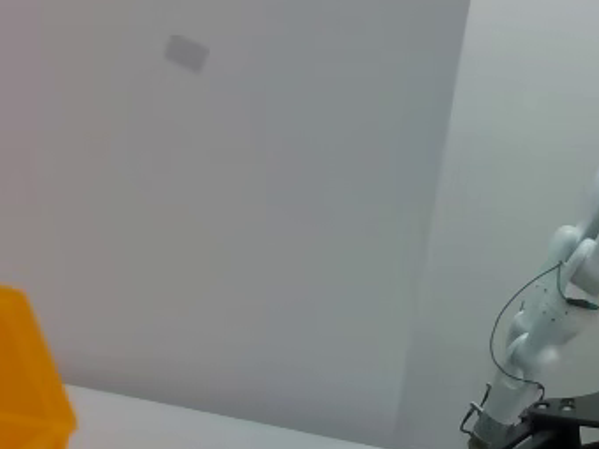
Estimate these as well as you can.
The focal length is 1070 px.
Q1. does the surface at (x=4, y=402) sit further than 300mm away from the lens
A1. yes

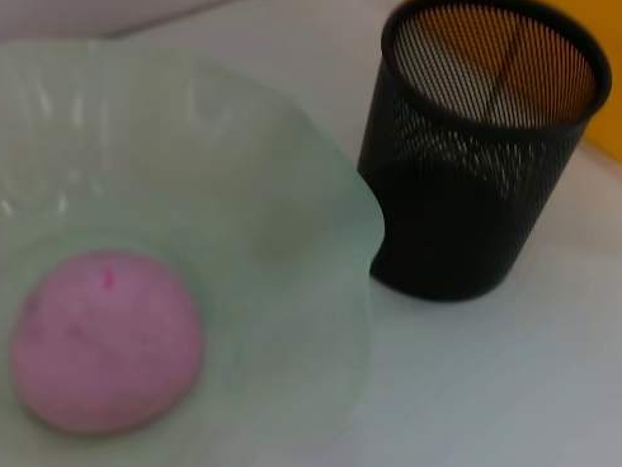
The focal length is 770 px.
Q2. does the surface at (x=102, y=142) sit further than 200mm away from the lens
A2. yes

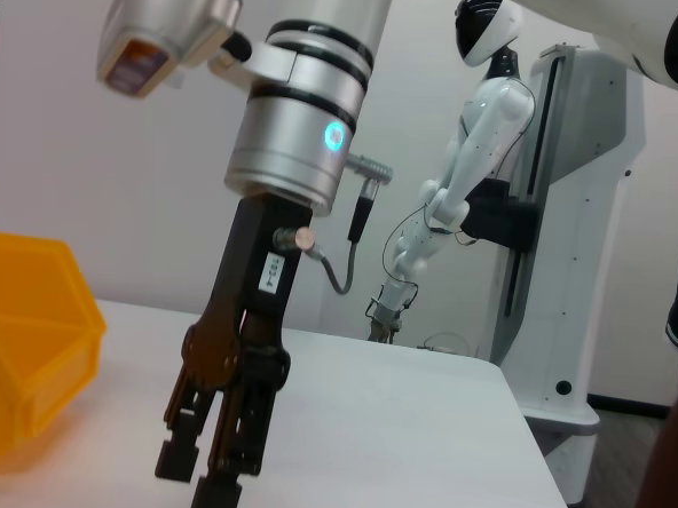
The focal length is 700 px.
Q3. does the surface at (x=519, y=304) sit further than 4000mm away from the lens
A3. no

